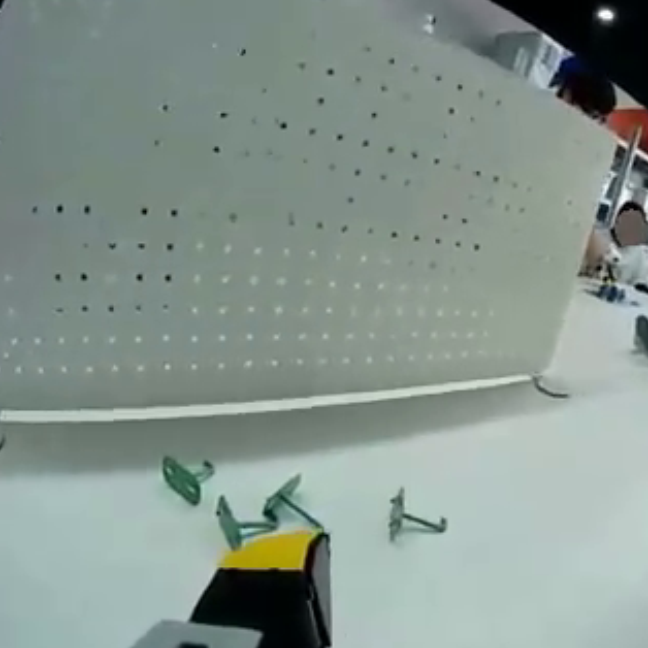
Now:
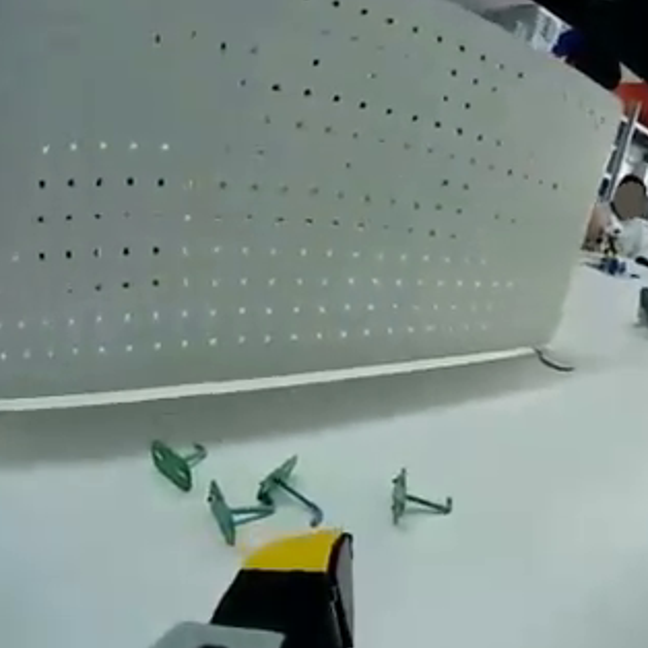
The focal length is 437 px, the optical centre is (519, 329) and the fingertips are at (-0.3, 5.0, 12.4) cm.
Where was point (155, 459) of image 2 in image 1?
[166, 474]
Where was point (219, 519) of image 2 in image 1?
[227, 532]
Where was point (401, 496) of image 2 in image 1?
[398, 514]
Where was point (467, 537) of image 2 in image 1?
[462, 556]
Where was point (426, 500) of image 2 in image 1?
[421, 519]
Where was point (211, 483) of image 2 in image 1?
[219, 499]
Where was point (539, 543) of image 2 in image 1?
[531, 562]
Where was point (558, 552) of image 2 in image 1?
[549, 570]
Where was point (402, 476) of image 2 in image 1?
[400, 496]
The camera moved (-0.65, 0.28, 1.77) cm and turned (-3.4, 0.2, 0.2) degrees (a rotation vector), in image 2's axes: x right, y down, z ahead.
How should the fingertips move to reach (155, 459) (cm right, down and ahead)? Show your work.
In image 1: (166, 474)
Lens distortion: too large to triangulate
Estimated depth: about 20.9 cm
Right of the camera: about -24.6 cm
Down from the camera: about 8.8 cm
From the fingertips = (right, down, depth) - fingertips = (-24.6, 8.8, 20.9) - (-0.3, 5.0, 12.4) = (-24.3, 3.8, 8.5) cm
Between the fingers? no
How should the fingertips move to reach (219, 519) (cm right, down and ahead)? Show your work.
In image 1: (227, 532)
Lens distortion: too large to triangulate
Estimated depth: about 19.6 cm
Right of the camera: about -17.8 cm
Down from the camera: about 11.2 cm
From the fingertips = (right, down, depth) - fingertips = (-17.8, 11.2, 19.6) - (-0.3, 5.0, 12.4) = (-17.5, 6.2, 7.2) cm
Between the fingers? no
